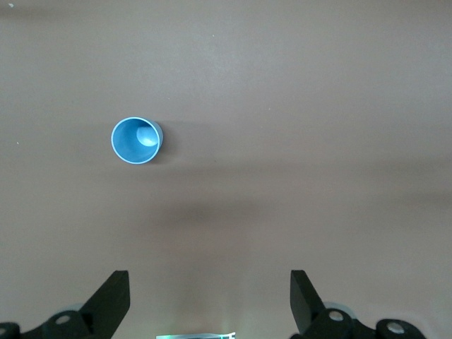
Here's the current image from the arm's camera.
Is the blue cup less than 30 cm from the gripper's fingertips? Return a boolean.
false
